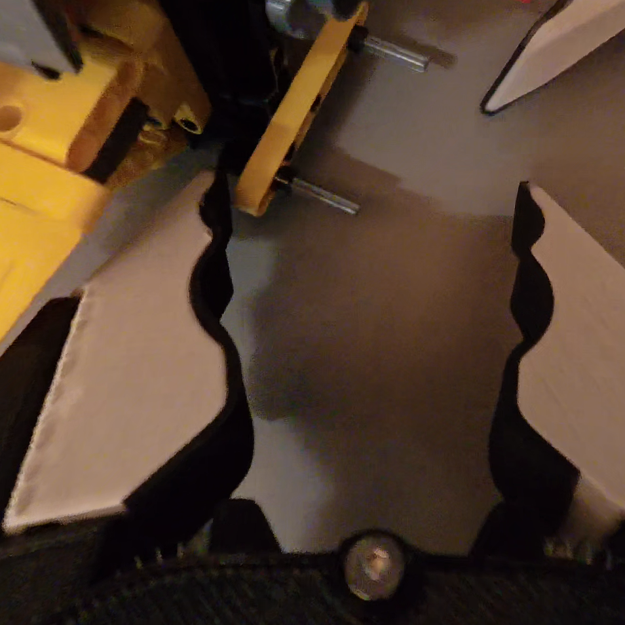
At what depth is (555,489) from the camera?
0.069 m

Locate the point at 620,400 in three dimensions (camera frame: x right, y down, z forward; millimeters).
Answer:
(43, 12, 71)

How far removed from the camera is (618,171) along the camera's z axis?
0.501 ft

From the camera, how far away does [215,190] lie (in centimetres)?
12.4

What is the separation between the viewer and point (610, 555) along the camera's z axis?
0.064 m

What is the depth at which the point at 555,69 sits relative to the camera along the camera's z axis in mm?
132

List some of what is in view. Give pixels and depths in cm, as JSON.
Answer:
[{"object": "grey table", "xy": [367, 373], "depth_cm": 15.2}, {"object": "yellow beam", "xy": [299, 114], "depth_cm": 13.7}]

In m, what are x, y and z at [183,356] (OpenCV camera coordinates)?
(-0.019, 0.006, 0.085)

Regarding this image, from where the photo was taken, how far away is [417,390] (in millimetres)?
150

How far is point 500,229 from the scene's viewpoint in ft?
0.504

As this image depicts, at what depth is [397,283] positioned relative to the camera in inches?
6.07
